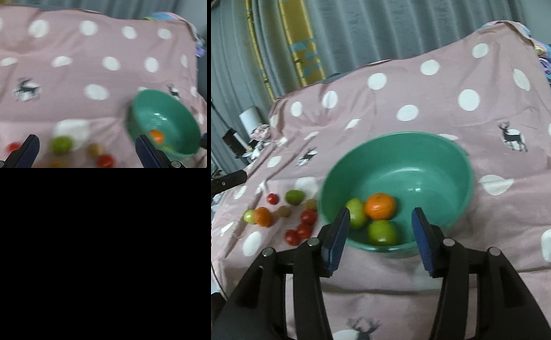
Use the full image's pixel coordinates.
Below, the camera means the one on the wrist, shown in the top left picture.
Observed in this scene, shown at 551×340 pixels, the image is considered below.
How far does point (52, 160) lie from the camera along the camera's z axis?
0.205m

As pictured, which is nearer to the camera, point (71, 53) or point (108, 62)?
point (71, 53)

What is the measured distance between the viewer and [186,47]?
62.4 centimetres

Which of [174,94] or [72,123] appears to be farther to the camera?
[174,94]

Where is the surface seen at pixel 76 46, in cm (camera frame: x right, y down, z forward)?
(-10.5, -14.9, 53.2)

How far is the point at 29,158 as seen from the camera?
0.242 ft

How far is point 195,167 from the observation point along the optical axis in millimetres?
267

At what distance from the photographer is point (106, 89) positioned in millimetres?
435

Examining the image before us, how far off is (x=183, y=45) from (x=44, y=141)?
73.5 cm

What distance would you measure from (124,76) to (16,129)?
429 mm

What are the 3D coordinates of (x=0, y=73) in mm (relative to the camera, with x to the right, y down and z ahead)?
(-312, -41, 337)

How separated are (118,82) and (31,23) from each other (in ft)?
1.292

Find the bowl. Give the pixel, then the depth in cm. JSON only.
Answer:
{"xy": [175, 110], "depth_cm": 37.1}

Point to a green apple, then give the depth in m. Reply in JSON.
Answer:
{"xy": [61, 144], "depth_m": 0.211}

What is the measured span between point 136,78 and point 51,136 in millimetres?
427

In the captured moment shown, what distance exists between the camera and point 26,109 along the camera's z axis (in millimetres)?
270

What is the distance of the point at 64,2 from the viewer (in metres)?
0.784

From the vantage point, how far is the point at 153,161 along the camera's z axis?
0.238 feet

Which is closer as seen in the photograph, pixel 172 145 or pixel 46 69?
pixel 172 145
